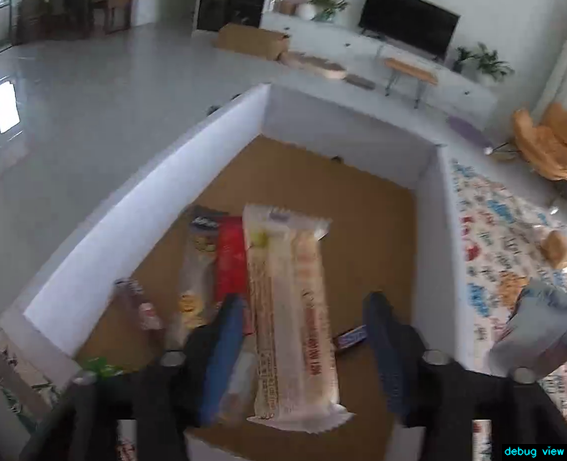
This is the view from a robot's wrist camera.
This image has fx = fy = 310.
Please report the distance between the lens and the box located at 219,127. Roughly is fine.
35 cm
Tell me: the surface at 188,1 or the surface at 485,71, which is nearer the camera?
the surface at 485,71
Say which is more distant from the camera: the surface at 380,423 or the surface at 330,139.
the surface at 330,139
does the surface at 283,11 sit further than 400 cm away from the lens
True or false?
false
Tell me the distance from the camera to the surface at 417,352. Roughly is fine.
8 cm
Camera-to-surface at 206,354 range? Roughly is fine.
8 cm
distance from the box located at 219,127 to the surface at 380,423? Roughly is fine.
36 cm
